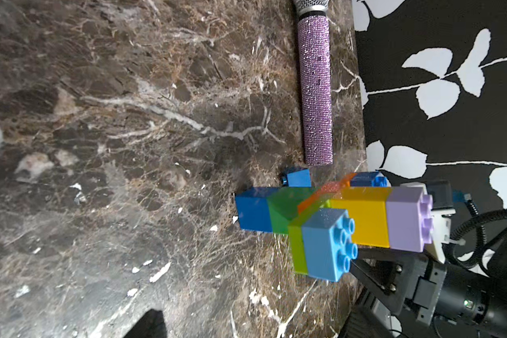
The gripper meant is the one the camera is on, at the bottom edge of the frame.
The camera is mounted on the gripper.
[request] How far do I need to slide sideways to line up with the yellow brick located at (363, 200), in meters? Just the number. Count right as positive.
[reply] +0.077
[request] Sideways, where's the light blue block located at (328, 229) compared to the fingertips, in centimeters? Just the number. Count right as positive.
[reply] +4.4
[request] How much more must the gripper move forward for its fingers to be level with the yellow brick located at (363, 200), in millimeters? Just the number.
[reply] 96
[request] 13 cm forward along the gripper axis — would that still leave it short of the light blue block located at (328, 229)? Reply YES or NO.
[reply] NO.
